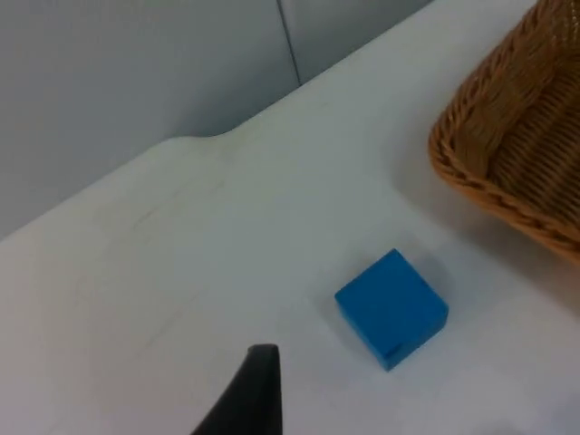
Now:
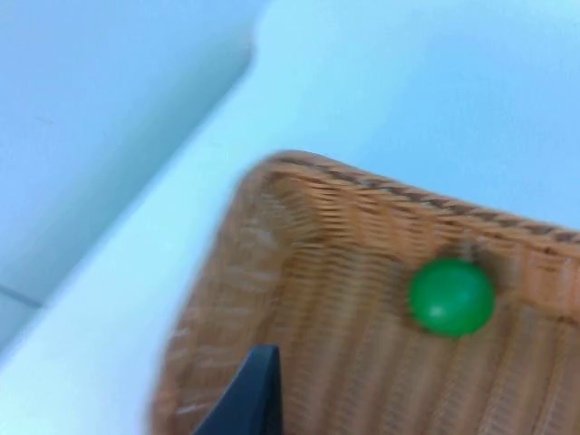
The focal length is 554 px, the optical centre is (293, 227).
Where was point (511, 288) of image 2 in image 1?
out of view
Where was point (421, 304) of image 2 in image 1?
out of view
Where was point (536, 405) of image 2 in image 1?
out of view
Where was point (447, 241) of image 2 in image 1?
out of view
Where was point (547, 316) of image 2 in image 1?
out of view
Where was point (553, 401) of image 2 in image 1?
out of view
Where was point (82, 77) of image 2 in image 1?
out of view
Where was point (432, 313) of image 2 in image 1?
out of view
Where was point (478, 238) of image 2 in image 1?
out of view
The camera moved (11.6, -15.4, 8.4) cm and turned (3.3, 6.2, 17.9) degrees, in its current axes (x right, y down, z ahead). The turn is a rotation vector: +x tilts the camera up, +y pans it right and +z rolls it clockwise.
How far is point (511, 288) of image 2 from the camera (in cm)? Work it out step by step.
Match in image 1: out of view, so can't triangulate
Depth by eye ≈ 31.4 cm
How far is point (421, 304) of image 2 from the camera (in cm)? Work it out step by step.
Match in image 1: out of view, so can't triangulate
Depth by eye ≈ 31.9 cm
